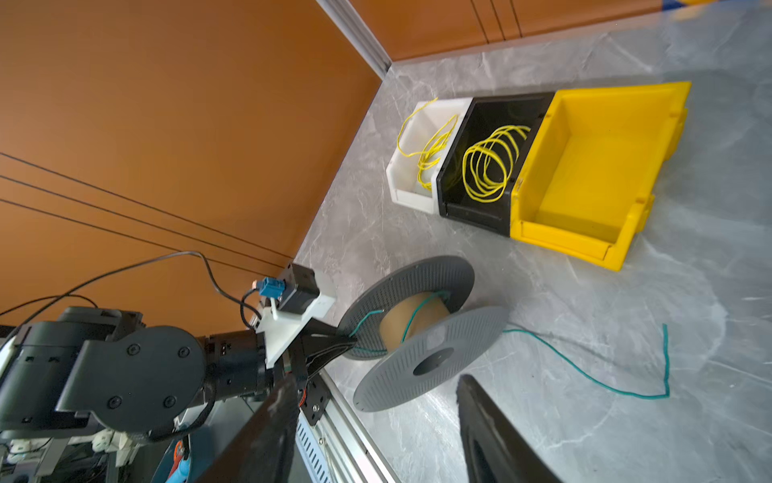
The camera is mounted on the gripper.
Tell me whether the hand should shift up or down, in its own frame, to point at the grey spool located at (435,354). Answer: down
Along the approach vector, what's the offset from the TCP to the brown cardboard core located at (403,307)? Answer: around 180 millimeters
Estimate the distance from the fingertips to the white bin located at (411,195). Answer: around 433 millimeters
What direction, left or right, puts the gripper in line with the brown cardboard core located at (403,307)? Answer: right
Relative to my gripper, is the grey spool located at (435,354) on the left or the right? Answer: right
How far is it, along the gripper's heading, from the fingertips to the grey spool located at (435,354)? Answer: around 149 millimeters
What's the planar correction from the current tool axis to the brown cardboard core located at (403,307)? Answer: 33 millimeters to the right, then 123 millimeters down
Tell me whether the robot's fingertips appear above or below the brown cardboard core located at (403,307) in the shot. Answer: below
